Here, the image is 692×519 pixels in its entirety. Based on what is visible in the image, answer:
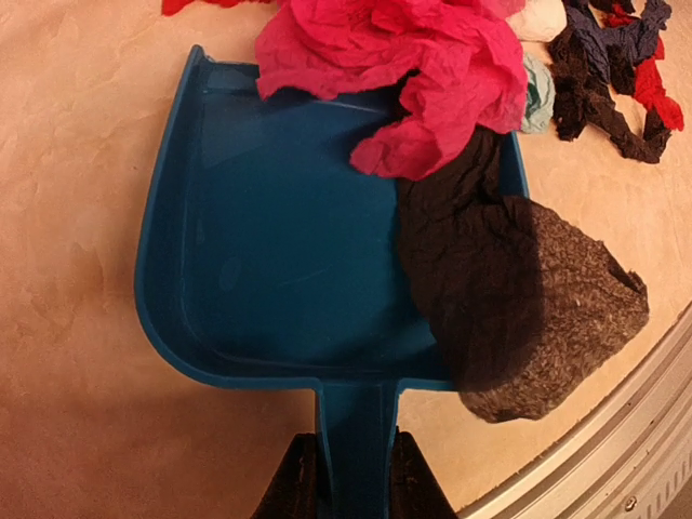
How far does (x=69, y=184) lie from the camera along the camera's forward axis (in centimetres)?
10.9

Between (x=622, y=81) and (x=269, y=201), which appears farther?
(x=622, y=81)

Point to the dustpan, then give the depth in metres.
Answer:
(271, 248), 0.121 metres

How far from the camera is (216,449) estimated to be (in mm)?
112

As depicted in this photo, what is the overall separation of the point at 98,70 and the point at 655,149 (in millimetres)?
278

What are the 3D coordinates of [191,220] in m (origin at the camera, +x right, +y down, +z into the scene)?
(-0.051, -0.013, 0.119)

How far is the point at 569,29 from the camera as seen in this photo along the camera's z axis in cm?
15.5

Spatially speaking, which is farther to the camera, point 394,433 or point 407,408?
point 407,408

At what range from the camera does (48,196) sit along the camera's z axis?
0.348 feet

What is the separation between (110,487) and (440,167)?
6.39 inches

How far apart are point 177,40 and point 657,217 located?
261 millimetres

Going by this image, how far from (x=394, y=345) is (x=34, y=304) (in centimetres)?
12.7

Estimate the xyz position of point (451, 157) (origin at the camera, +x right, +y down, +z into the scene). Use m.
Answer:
(0.034, -0.034, 0.119)

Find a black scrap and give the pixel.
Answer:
(508, 303)

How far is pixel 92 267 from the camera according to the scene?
0.108 meters

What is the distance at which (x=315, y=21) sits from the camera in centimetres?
10.0

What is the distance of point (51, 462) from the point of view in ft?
0.315

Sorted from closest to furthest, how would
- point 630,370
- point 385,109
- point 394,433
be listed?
point 394,433, point 385,109, point 630,370

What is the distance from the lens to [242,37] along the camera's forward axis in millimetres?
128
